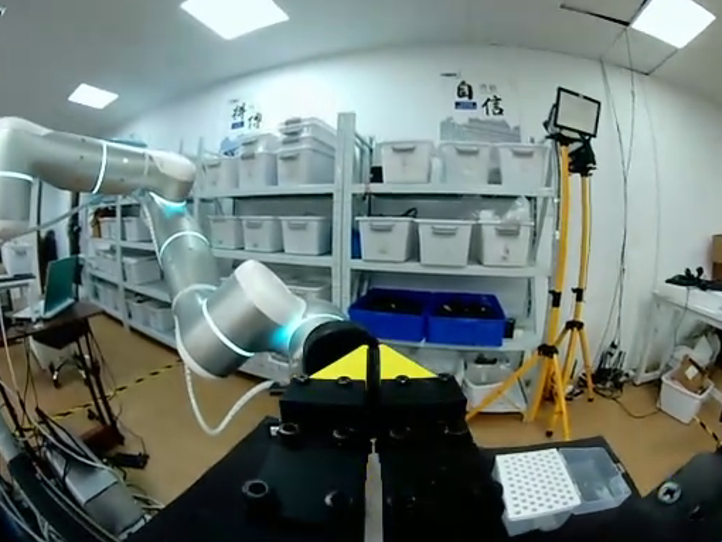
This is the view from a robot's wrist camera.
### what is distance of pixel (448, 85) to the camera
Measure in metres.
approximately 1.829 m

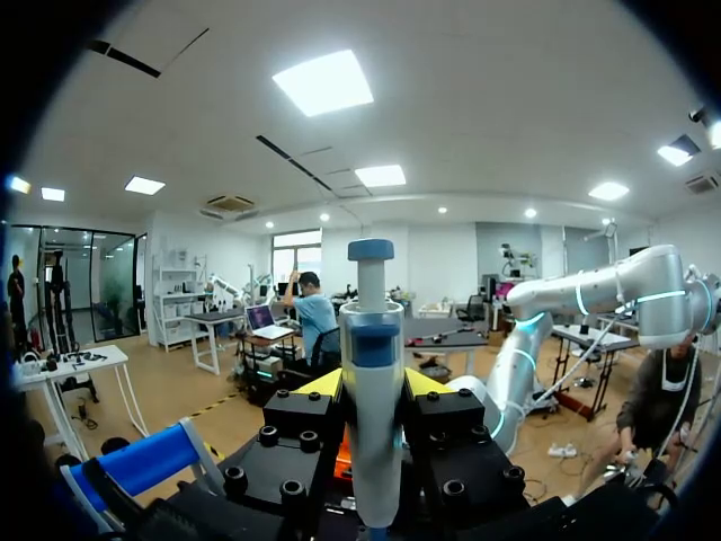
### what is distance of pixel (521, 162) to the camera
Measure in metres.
approximately 2.265 m

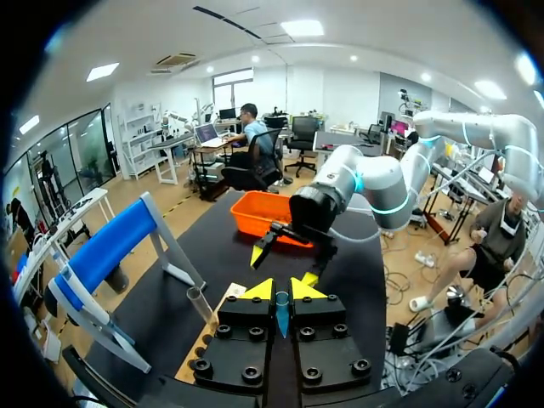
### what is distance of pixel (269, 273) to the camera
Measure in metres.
approximately 0.474 m

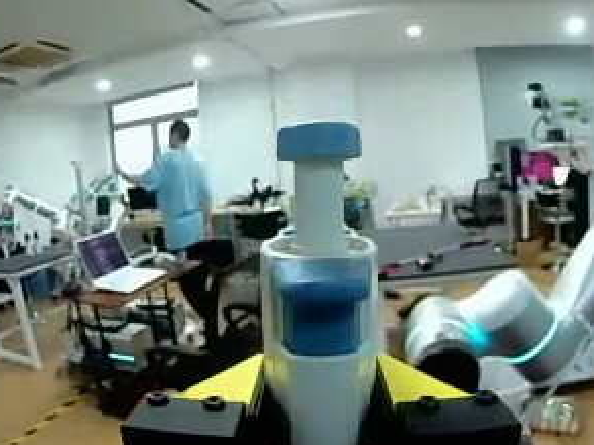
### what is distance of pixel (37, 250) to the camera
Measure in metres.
approximately 3.162 m

